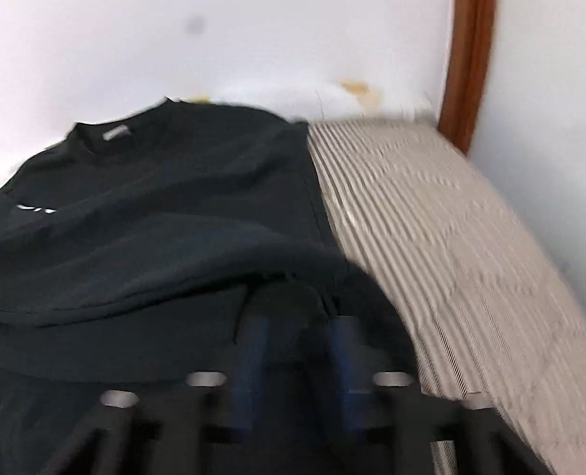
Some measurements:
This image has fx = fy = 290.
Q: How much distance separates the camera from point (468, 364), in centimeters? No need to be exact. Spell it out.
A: fourteen centimetres
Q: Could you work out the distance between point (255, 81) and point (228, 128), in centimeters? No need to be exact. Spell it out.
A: ten centimetres
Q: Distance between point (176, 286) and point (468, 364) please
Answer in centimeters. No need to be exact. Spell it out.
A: nineteen centimetres
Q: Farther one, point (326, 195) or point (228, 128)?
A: point (228, 128)
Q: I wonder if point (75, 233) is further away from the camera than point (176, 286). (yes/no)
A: yes
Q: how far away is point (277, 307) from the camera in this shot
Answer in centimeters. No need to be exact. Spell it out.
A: seventeen centimetres
